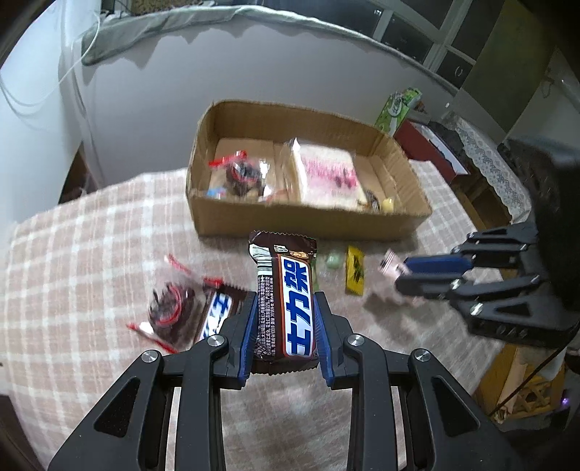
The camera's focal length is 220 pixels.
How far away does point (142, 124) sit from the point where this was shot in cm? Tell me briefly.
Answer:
Maybe 48.4 centimeters.
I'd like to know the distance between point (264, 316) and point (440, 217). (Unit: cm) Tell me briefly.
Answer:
approx 36.2 centimeters
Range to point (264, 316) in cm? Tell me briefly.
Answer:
10.5 centimeters, roughly.
